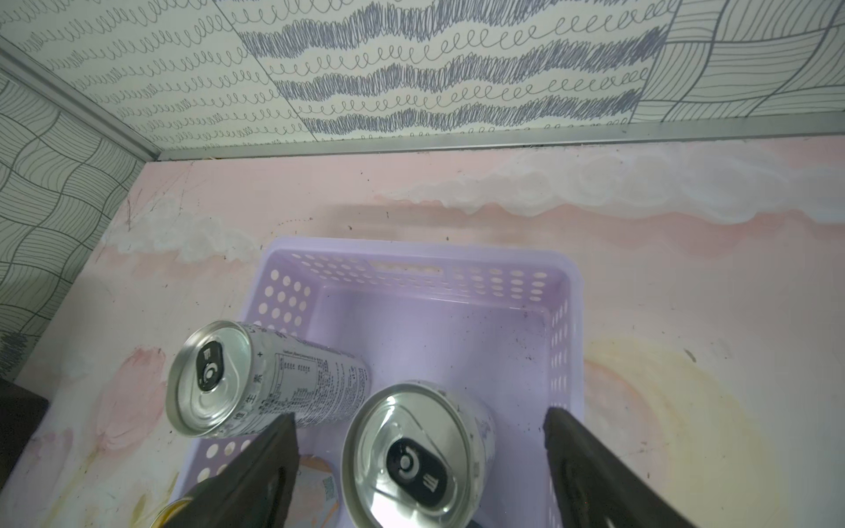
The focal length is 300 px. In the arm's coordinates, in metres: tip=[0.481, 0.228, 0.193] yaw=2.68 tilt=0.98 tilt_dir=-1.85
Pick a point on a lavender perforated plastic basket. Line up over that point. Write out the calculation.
Lavender perforated plastic basket: at (464, 317)
Where the gripper would land: (437, 427)
Gap right in the image ≈ -0.002 m
Gap up in the image ≈ 0.084 m
Image right, in the arm's axes = (cos(yaw), sin(yaw)) = (cos(2.68), sin(2.68)) = (-0.895, 0.445)
Image up, in the arm's axes = (-sin(yaw), cos(yaw)) = (-0.445, -0.895)
Move = gap right × image right + gap up × image up = -0.002 × (-0.895, 0.445) + 0.084 × (-0.445, -0.895) = (-0.036, -0.076) m
Target = tip + move = (0.481, 0.228) + (-0.036, -0.076) = (0.445, 0.152) m
Length of the move = √((-0.036)² + (-0.076)²) = 0.084 m
Lined up before moving (within 0.02 m)? 0.084 ≥ 0.02, so no
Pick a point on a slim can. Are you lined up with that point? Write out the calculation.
Slim can: at (247, 375)
Where the gripper would land: (437, 427)
Gap right in the image ≈ -0.096 m
Gap up in the image ≈ 0.020 m
Image right, in the arm's axes = (cos(yaw), sin(yaw)) = (cos(2.68), sin(2.68)) = (-0.895, 0.445)
Image up, in the arm's axes = (-sin(yaw), cos(yaw)) = (-0.445, -0.895)
Move = gap right × image right + gap up × image up = -0.096 × (-0.895, 0.445) + 0.020 × (-0.445, -0.895) = (0.077, -0.061) m
Target = tip + move = (0.481, 0.228) + (0.077, -0.061) = (0.558, 0.167) m
Length of the move = √(0.077² + (-0.061)²) = 0.098 m
Lined up (within 0.02 m)? 0.098 ≥ 0.02, so no
